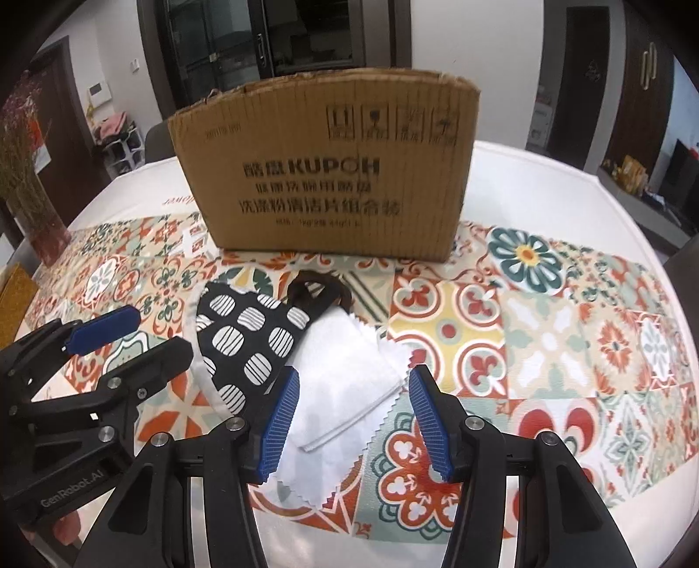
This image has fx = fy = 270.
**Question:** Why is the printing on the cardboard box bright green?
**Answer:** It isn't green; the printing is dark.

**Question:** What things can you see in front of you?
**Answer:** I can see a cardboard box, a white cloth, a black item with white striped dots, a patterned table covering, and dried flowers in a vase.

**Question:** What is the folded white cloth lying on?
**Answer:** It is lying on the patterned covering of the table.

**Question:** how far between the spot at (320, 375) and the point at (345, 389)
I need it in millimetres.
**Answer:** 20 millimeters

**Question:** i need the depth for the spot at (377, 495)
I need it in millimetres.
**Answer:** 128 millimeters

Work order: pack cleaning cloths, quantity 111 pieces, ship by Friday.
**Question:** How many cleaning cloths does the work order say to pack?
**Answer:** 111 pieces

